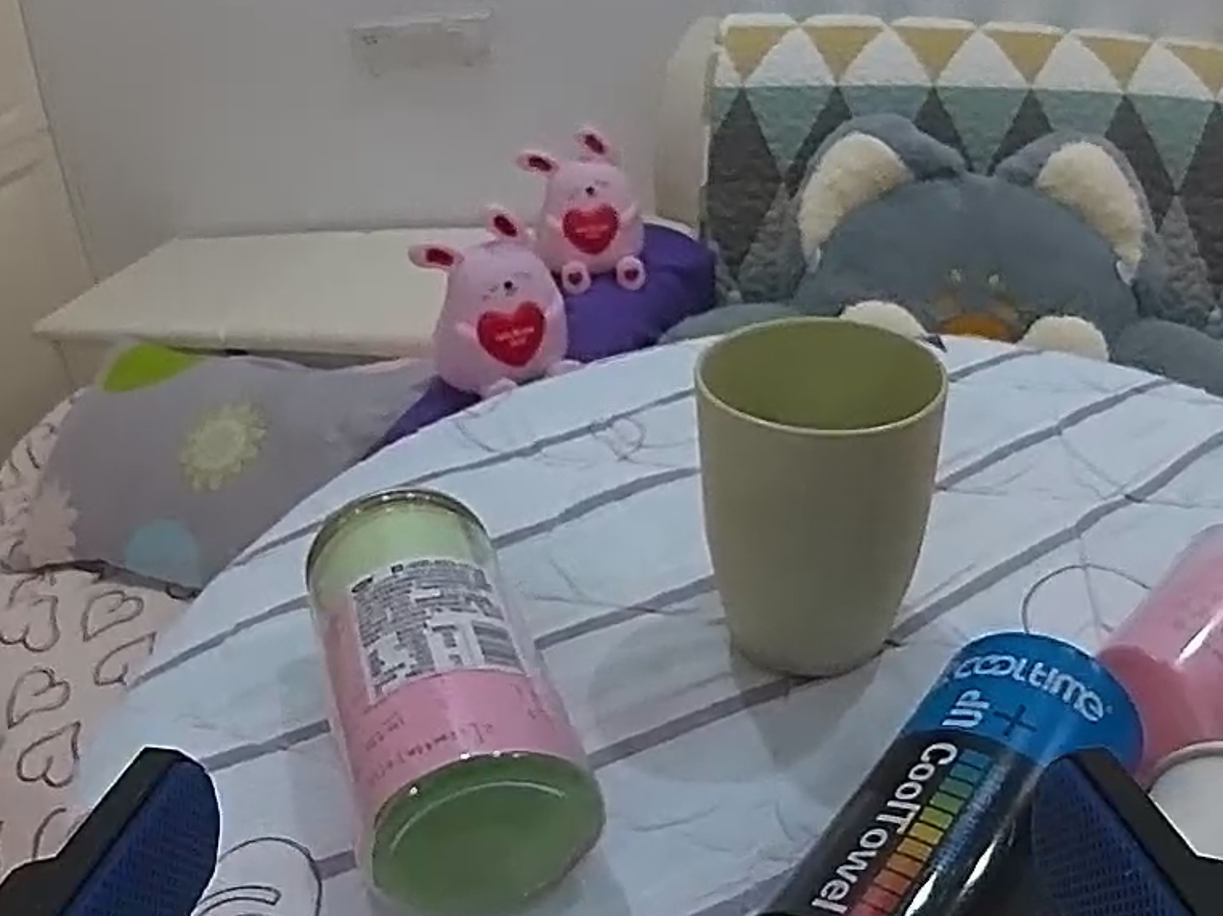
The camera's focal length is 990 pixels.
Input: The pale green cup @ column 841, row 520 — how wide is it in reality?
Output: 6.9 centimeters
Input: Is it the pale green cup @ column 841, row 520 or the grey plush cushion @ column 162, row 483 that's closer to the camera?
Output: The pale green cup
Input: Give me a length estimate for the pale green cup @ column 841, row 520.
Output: 11.9 centimeters
